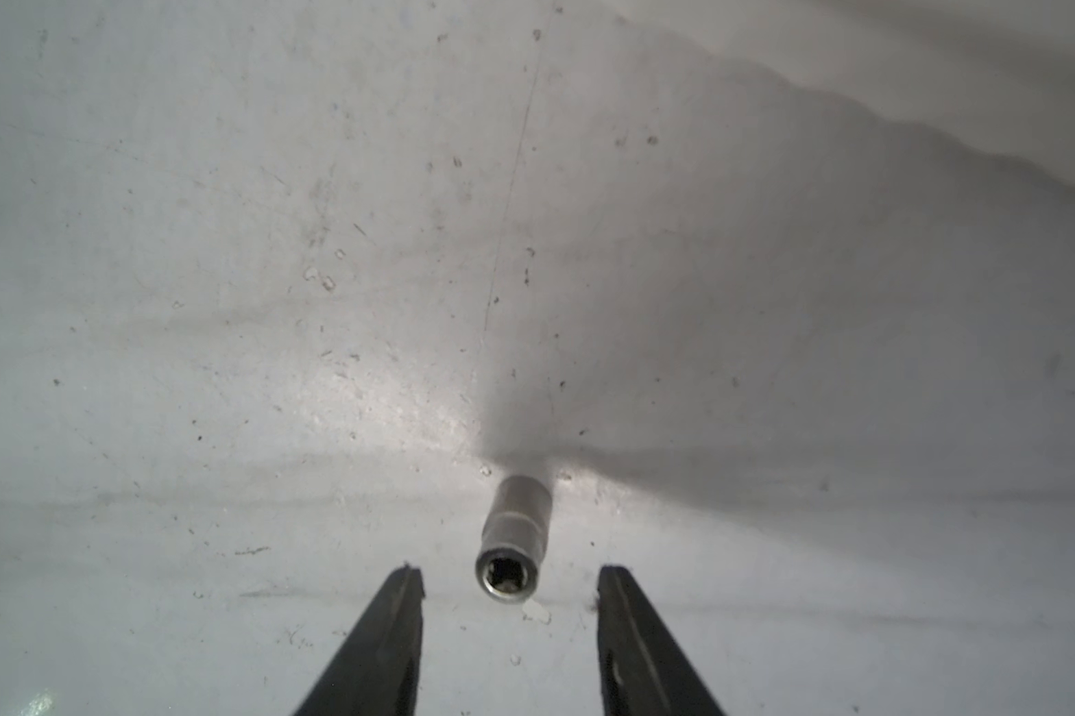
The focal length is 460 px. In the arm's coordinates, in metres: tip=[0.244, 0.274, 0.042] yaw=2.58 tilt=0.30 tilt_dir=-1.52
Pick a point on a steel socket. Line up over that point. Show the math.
Steel socket: at (514, 546)
Spot straight below the gripper: (518, 572)
Error right in the picture ≈ 0.000 m
Error up in the picture ≈ 0.006 m
Picture right, in the arm's axes = (cos(yaw), sin(yaw)) = (cos(2.58), sin(2.58)) = (-0.846, 0.533)
Picture up, in the arm's axes = (-sin(yaw), cos(yaw)) = (-0.533, -0.846)
Move = error right × picture right + error up × picture up = 0.000 × (-0.846, 0.533) + 0.006 × (-0.533, -0.846) = (-0.003, -0.005) m
Target = tip + move = (0.244, 0.274) + (-0.003, -0.005) = (0.241, 0.269) m
Distance to move = √((-0.003)² + (-0.005)²) = 0.006 m
Lined up already (within 0.02 m)? 0.006 < 0.02, so yes
